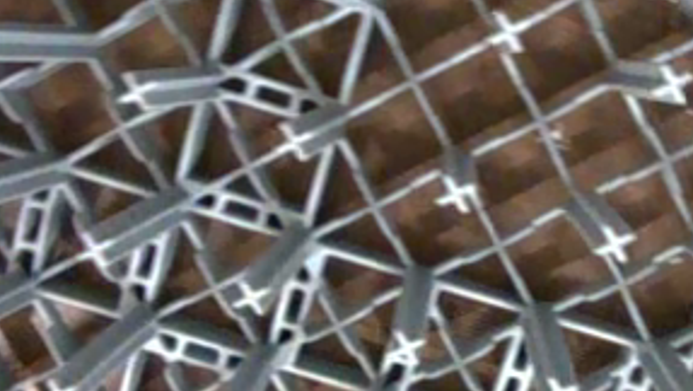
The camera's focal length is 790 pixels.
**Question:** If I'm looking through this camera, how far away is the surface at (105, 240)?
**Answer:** About 31.4 centimetres.

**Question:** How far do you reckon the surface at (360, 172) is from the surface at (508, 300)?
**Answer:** It's about 8.3 centimetres.

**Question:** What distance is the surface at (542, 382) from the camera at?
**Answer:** About 31.3 centimetres.

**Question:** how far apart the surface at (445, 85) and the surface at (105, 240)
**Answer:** Best guess: 14.7 centimetres.

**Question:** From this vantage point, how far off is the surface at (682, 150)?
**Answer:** 31.3 centimetres.

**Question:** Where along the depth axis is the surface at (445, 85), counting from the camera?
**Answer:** About 32.7 centimetres from the camera.

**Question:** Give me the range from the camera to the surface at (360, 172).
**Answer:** About 32.9 centimetres.

